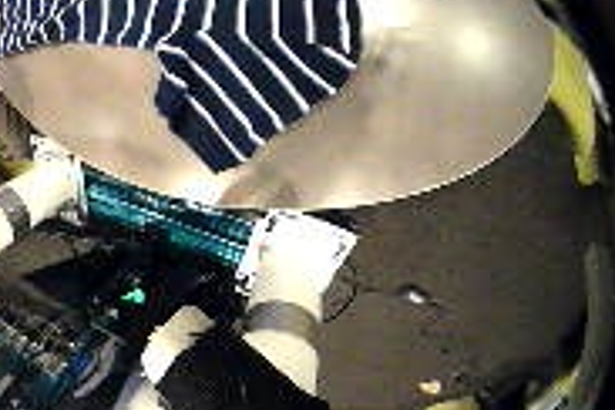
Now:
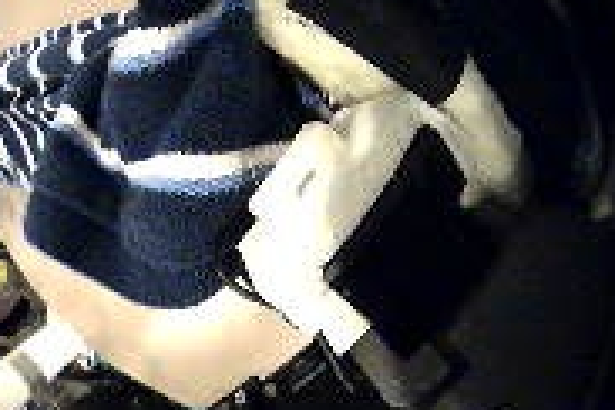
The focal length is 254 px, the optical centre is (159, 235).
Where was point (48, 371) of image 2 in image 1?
[35, 211]
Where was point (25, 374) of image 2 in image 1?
[7, 211]
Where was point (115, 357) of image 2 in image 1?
[110, 162]
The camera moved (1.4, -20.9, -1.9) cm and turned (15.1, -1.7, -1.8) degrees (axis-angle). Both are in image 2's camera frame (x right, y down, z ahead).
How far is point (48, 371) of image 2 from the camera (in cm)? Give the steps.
Same point in image 1: (35, 211)
Lens distortion: too large to triangulate
Depth ≈ 43.8 cm
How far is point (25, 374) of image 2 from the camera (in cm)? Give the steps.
Same point in image 1: (7, 211)
Lens distortion: too large to triangulate
Depth ≈ 39.9 cm
